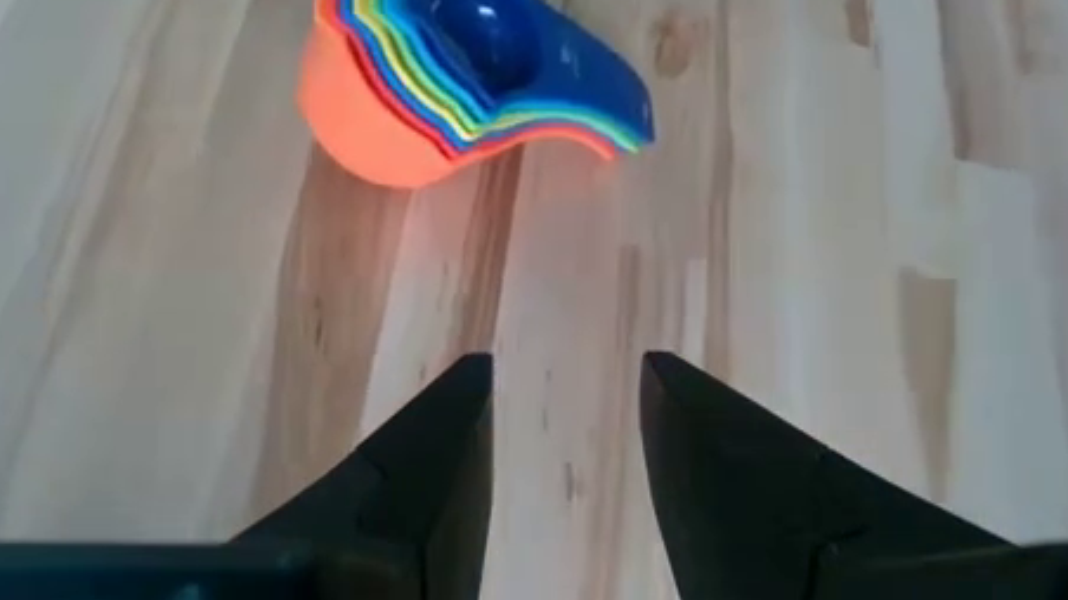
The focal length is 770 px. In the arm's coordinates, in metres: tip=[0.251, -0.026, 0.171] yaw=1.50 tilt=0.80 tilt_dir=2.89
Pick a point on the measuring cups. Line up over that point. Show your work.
Measuring cups: pixel (452, 62)
Going straight down, the gripper lands at: (438, 523)
Offset right in the picture ≈ -0.010 m
Offset up in the picture ≈ 0.137 m
Picture right, in the arm's axes = (cos(yaw), sin(yaw)) = (cos(1.50), sin(1.50)) = (0.071, 0.997)
Picture up, in the arm's axes = (-sin(yaw), cos(yaw)) = (-0.997, 0.071)
Move = offset right × picture right + offset up × picture up = -0.010 × (0.071, 0.997) + 0.137 × (-0.997, 0.071) = (-0.137, 0.000) m
Target = tip + move = (0.251, -0.026) + (-0.137, 0.000) = (0.114, -0.026) m
Length of the move = √((-0.137)² + 0.000²) = 0.137 m
Lined up to begin with (within 0.02 m)? 0.137 ≥ 0.02, so no
